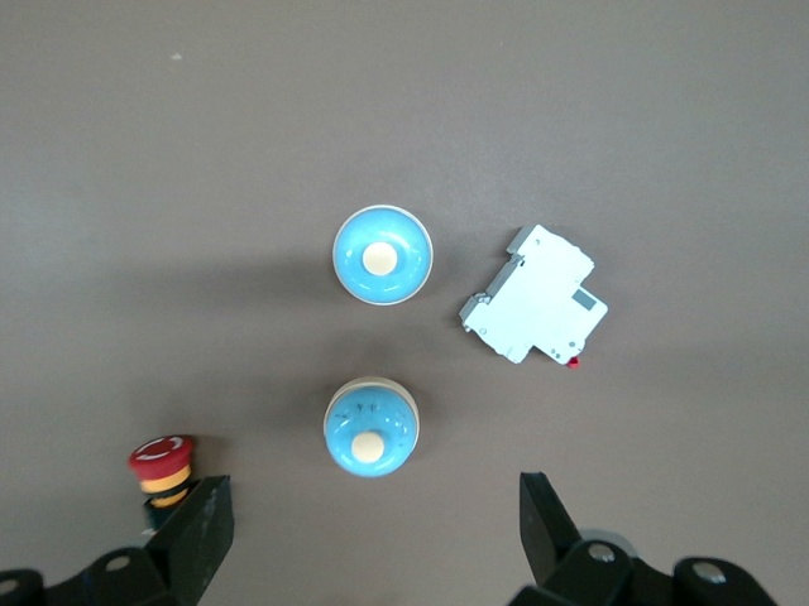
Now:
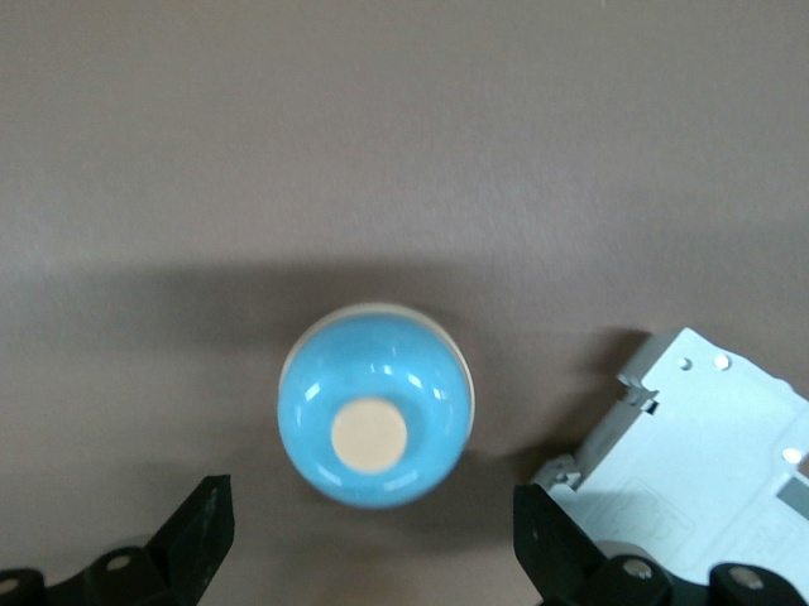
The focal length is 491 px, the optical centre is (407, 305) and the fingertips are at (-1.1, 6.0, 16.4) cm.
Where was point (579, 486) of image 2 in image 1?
[489, 303]
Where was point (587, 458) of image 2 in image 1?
[492, 290]
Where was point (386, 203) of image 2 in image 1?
[386, 152]
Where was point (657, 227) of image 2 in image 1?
[530, 167]
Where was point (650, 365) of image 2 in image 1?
[521, 243]
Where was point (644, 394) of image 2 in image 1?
[518, 257]
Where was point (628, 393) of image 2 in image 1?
[511, 257]
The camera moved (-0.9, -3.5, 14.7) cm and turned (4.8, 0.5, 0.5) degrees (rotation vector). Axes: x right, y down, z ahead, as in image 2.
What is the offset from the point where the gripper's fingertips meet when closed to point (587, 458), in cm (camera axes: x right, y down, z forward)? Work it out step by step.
Match in image 1: (492, 290)
Lens distortion: small
Without the rotation = (492, 290) rotated by (-4.8, -0.5, -0.5) degrees = (488, 330)
Parallax in y = 330 − 458 = -128 px
Pixels from centre = 330 − 305 = 25 px
Depth = (focal length × move down − pixels from centre × move ahead) ÷ parallax = (491 × (-3.5) − 25 × 14.7) ÷ (-128) = (-1718.5 − 367.5) ÷ (-128) = -2086 ÷ (-128) = 16.3 cm
Right of the camera = (x − centre x) × depth ÷ focal length = (587 − 407) × 16.3 ÷ 491 = 6.0 cm
Down from the camera = (y − centre y) × depth ÷ focal length = (458 − 305) × 16.3 ÷ 491 = 5.1 cm
From the fingertips = (right, down, depth) − fingertips = (6.0, 5.1, 16.3) − (-1.1, 6.0, 16.4) = (7.1, -0.9, -0.1) cm
Between the fingers? no
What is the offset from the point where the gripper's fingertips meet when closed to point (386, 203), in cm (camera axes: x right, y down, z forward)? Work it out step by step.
Match in image 1: (386, 152)
Lens distortion: small
Without the rotation = (386, 152) rotated by (-4.8, -0.5, -0.5) degrees = (381, 196)
Parallax in y = 196 − 203 = -7 px, too small to triangulate
Depth ≈ 16.3 cm
Right of the camera = (x − centre x) × depth ÷ focal length = (386 − 407) × 16.3 ÷ 491 = -0.7 cm
Down from the camera = (y − centre y) × depth ÷ focal length = (203 − 305) × 16.3 ÷ 491 = -3.4 cm
From the fingertips = (right, down, depth) − fingertips = (-0.7, -3.4, 16.3) − (-1.1, 6.0, 16.4) = (0.4, -9.4, -0.1) cm
Between the fingers? no
